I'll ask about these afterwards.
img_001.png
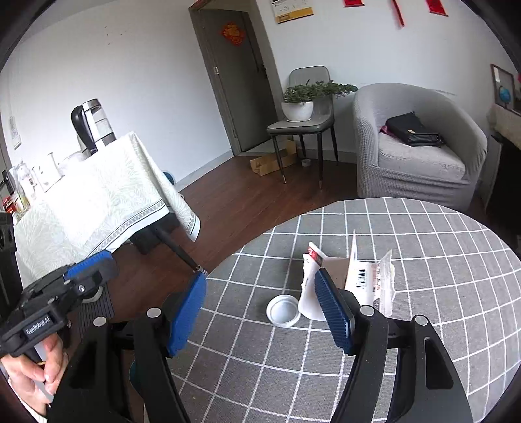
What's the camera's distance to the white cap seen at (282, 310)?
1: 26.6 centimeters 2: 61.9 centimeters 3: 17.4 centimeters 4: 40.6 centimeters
3
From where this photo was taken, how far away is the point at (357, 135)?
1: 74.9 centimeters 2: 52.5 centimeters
1
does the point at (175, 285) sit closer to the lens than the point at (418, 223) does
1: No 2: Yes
1
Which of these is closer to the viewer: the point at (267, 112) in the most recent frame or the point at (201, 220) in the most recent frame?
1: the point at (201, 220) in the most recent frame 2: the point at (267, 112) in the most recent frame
1
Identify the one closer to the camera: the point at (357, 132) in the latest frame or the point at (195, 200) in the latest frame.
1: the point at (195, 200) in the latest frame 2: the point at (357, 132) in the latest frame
2
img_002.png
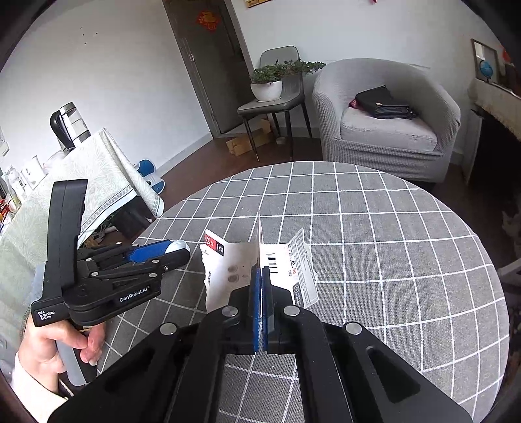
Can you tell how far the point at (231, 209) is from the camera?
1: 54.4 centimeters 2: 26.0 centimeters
2
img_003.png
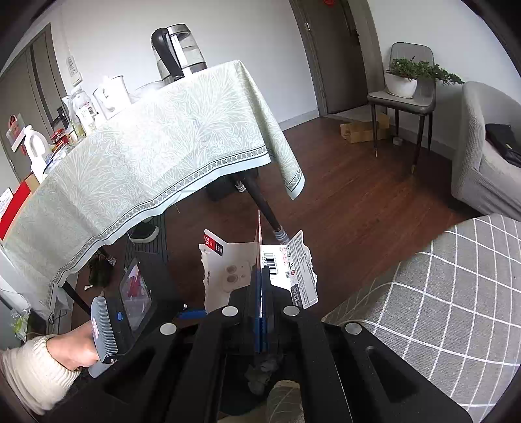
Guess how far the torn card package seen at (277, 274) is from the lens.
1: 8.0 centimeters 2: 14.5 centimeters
2
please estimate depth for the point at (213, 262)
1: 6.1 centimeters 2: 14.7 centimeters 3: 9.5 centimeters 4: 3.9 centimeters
2
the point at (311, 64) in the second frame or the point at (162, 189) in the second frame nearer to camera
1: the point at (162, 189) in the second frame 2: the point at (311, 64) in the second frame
2
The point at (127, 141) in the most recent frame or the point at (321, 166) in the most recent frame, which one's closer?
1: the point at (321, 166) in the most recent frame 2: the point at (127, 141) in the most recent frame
2
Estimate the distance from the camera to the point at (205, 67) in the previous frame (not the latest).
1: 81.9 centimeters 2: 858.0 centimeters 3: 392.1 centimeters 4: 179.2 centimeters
4
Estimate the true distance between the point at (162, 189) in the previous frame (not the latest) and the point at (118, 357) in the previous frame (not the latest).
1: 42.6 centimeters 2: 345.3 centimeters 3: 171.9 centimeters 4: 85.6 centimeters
3
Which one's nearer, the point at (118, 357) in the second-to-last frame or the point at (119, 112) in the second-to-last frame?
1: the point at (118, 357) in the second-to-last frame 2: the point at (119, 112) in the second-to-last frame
1
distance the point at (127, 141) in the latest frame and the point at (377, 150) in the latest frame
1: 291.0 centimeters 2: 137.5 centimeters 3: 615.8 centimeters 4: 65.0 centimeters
2
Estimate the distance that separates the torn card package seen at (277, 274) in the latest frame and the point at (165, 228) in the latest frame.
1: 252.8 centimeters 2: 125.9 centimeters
2
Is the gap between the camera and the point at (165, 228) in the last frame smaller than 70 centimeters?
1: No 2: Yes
1
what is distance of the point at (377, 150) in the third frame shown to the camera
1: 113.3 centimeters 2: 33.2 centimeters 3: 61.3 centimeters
1
